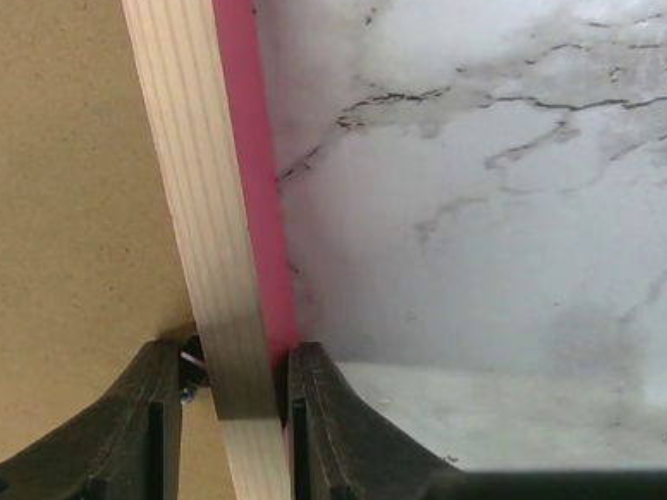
Operator: Tell me: pixel (549,377) or pixel (348,394), which is nearer the camera?
Robot: Pixel (348,394)
Operator: Tell me: pixel (416,141) or pixel (389,318), which is nearer the camera?
Robot: Pixel (416,141)
Operator: Give me the depth of pixel (354,162).
Robot: 12.7 centimetres
Operator: What is the depth value of pixel (406,275)?
Robot: 13.8 centimetres
Operator: Using depth, how far is pixel (549,377) from pixel (389,318)?
Robot: 3.6 centimetres
Operator: what depth is pixel (452,248) at
Robot: 13.3 centimetres
